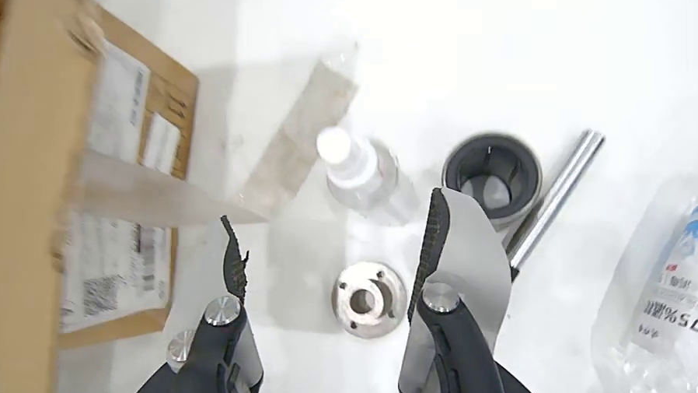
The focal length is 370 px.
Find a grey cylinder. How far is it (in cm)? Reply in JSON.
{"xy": [496, 175], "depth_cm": 22.0}
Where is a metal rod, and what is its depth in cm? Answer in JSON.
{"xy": [556, 199], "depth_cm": 23.9}
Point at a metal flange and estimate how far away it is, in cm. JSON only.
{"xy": [368, 296], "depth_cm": 27.9}
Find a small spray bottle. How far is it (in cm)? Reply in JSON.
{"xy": [359, 172], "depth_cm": 17.0}
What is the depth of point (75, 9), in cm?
14.1
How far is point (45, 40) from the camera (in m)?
0.162
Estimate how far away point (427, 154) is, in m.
0.280
